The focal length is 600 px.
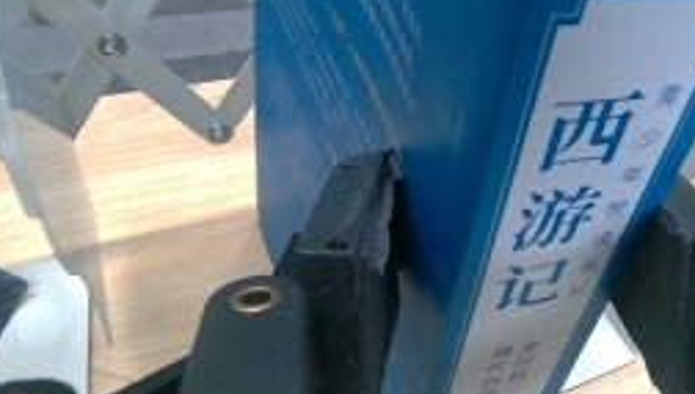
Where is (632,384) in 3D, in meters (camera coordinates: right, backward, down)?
(0.123, -0.245, 0.081)

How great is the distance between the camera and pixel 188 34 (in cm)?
156.0

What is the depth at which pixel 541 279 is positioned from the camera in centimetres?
8.1

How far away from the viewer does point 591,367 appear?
249 mm

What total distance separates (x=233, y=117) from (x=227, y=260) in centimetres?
6.6

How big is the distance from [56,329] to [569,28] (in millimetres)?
253

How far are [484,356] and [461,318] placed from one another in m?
0.012

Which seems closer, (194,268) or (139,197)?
(194,268)

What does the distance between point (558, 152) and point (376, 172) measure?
31mm

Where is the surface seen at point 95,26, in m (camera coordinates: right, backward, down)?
(-0.089, -0.226, -0.062)

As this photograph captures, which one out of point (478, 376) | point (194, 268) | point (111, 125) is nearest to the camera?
point (478, 376)

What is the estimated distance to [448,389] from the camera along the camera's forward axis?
0.096 metres

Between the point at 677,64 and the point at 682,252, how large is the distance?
24 mm

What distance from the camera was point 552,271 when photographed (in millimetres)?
80

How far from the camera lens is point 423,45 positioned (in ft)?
0.246

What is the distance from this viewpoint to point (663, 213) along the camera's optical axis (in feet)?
0.248

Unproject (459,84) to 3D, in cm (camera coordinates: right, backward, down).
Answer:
(1.3, -6.7, -1.3)

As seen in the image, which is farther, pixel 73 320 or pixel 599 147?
pixel 73 320

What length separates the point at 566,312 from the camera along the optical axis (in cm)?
8.8

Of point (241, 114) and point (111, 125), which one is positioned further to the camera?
point (111, 125)

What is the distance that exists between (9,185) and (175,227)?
0.085m

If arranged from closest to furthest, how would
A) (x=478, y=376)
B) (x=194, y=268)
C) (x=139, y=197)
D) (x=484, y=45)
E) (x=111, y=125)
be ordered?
(x=484, y=45)
(x=478, y=376)
(x=194, y=268)
(x=139, y=197)
(x=111, y=125)

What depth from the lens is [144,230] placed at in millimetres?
297
